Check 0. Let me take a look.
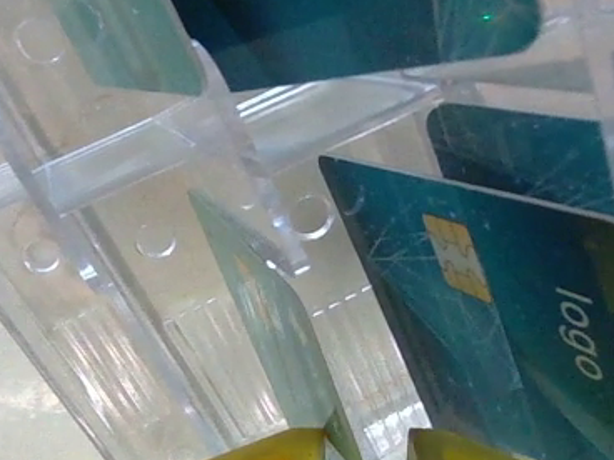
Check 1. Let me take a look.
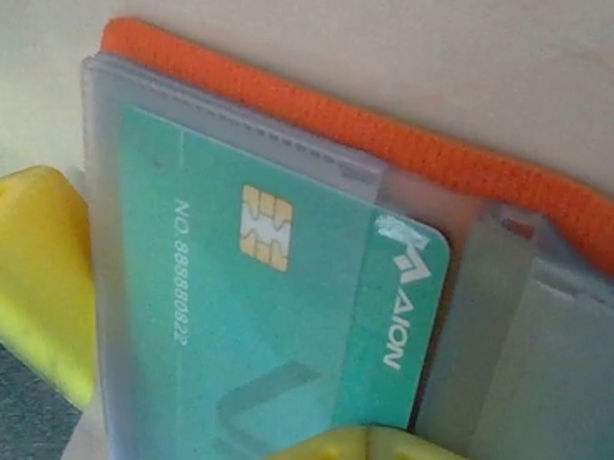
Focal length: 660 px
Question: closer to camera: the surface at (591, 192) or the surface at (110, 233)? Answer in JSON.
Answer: {"answer": "surface at (591, 192)"}

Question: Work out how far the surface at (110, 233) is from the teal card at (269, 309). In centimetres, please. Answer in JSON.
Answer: {"answer_cm": 3.4}

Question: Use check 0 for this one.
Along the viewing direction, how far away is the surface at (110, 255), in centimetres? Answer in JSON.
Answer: {"answer_cm": 14.1}

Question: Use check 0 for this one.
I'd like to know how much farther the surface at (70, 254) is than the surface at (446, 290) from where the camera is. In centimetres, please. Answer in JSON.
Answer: {"answer_cm": 5.4}

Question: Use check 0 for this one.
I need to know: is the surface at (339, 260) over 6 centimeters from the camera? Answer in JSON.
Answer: {"answer": true}

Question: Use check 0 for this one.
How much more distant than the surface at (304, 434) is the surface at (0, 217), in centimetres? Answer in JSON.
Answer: {"answer_cm": 4.6}

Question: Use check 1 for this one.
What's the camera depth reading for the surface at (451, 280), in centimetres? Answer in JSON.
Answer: {"answer_cm": 8.0}

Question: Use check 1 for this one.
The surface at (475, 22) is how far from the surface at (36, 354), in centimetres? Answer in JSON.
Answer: {"answer_cm": 7.9}

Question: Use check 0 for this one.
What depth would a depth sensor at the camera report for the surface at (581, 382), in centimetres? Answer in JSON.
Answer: {"answer_cm": 7.0}

